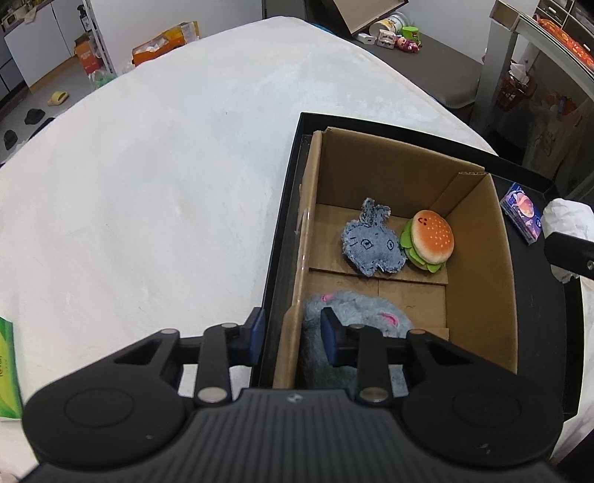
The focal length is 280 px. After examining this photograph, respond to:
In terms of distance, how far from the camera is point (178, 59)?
1.358 ft

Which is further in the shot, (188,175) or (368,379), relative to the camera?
(188,175)

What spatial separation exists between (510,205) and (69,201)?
1.860 feet

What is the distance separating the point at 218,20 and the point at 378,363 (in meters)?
1.61

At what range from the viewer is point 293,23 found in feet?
1.54

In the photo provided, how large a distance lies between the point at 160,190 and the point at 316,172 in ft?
0.67

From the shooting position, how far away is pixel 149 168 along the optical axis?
0.965 ft

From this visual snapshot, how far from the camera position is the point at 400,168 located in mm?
200

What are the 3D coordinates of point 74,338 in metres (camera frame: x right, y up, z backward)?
(-0.222, -0.093, -0.205)

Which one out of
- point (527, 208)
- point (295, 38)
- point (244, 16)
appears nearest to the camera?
point (527, 208)

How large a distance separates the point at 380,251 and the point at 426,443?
0.19 metres

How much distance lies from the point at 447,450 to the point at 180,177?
0.32 m

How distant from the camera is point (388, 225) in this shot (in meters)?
0.25

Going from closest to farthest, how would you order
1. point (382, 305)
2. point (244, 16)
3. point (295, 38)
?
point (382, 305)
point (295, 38)
point (244, 16)

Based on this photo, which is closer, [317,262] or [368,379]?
[368,379]

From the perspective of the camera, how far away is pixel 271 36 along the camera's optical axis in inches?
17.38

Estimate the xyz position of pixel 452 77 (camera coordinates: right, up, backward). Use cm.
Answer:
(37.7, 40.0, -47.5)

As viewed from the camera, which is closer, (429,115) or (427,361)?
(427,361)

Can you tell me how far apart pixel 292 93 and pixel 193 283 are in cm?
29.3

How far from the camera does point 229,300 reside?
0.755 feet

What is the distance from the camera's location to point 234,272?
0.790 feet

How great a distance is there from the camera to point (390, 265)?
0.724ft

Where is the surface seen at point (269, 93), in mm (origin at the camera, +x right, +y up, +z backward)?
(-32, 222, -354)
